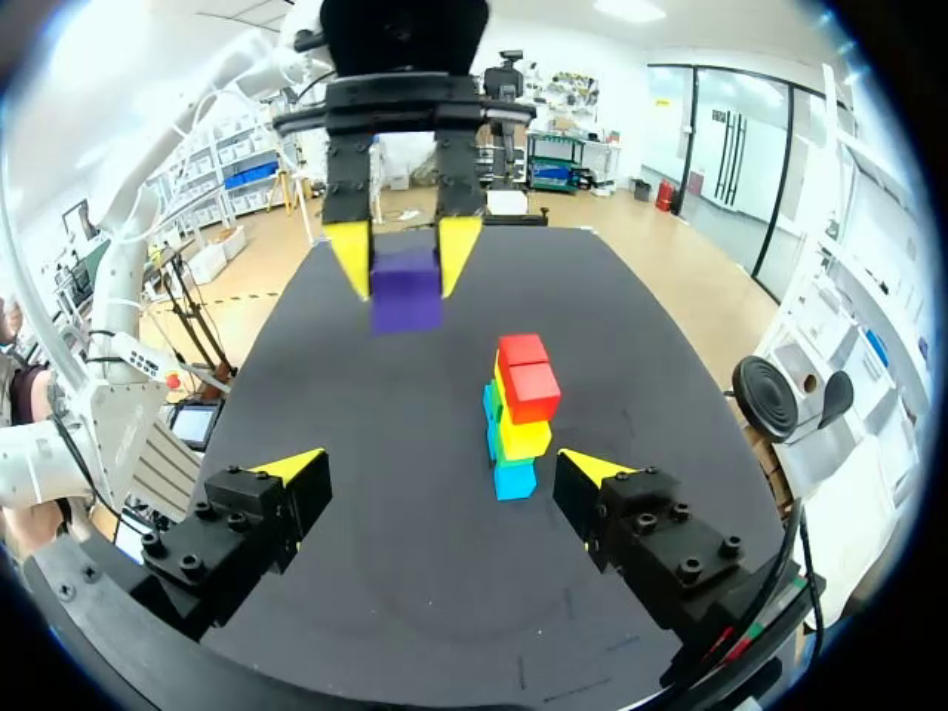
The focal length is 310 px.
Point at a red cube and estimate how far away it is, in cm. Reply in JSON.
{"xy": [531, 385], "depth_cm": 20.3}
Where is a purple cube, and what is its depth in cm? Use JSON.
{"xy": [406, 277], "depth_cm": 13.5}
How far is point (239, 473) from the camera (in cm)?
6.5
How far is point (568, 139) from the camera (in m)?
3.319
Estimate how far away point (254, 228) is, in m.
3.134
